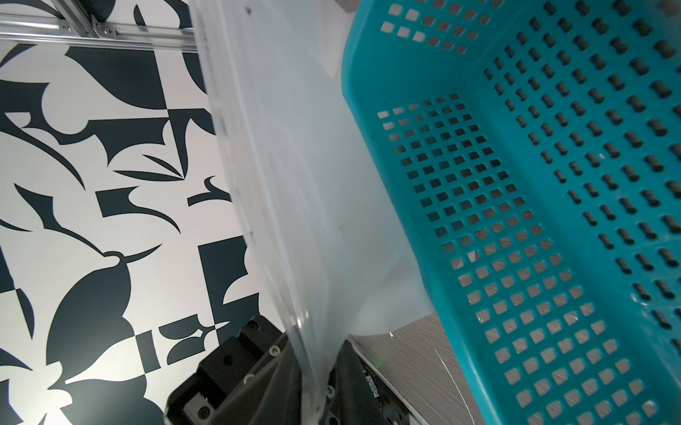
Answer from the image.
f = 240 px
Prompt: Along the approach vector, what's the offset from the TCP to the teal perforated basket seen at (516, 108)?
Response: About 13.4 centimeters.

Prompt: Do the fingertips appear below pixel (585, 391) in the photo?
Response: No.

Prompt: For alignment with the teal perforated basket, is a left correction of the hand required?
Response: No.

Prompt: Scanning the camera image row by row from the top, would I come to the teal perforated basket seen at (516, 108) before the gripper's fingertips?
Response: Yes.

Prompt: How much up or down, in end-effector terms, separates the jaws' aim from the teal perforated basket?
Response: 7.4 centimeters up.

